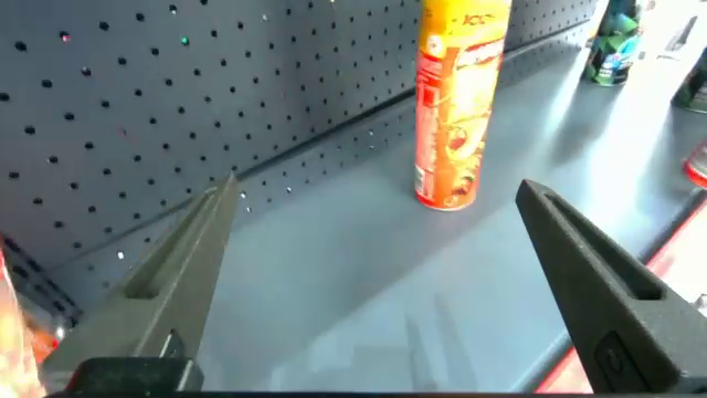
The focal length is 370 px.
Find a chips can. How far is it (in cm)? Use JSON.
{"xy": [465, 23], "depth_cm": 25.7}
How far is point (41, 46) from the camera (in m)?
0.233
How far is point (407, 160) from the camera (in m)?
0.470
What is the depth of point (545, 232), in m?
0.112
